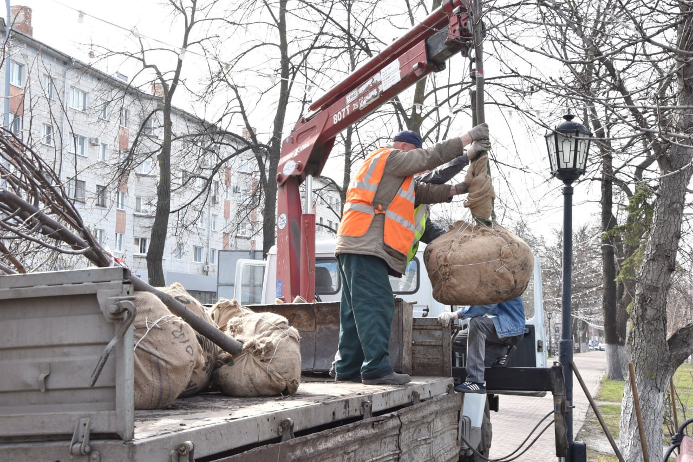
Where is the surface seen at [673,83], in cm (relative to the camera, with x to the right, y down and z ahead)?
(341, -154, 752)

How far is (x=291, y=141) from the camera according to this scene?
772 centimetres

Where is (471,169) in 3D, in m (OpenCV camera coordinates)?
(0.89, -0.44, 5.12)

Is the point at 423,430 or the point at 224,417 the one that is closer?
the point at 224,417

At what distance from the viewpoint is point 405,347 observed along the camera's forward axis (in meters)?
5.13

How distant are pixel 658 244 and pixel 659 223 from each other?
21 centimetres

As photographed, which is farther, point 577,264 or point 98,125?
point 577,264

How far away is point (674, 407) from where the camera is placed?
8102mm

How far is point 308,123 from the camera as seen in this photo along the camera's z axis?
752 centimetres

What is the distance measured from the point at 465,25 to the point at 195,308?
354 cm

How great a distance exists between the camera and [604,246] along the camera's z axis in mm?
18938

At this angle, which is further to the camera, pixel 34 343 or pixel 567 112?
pixel 567 112

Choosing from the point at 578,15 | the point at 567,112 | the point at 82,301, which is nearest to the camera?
the point at 82,301

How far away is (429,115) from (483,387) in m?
9.57

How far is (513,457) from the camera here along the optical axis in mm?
5809

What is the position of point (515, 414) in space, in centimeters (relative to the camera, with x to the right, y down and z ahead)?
(359, 391, 1534)

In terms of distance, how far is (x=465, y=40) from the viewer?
6016 millimetres

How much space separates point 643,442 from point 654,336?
4.61 feet

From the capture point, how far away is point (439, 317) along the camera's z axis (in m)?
5.28

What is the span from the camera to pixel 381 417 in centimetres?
343

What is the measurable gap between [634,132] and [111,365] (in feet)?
15.6

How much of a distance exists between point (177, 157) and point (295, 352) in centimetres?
1435

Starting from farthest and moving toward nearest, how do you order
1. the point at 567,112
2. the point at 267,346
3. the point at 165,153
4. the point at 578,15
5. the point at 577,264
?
the point at 577,264
the point at 165,153
the point at 567,112
the point at 578,15
the point at 267,346
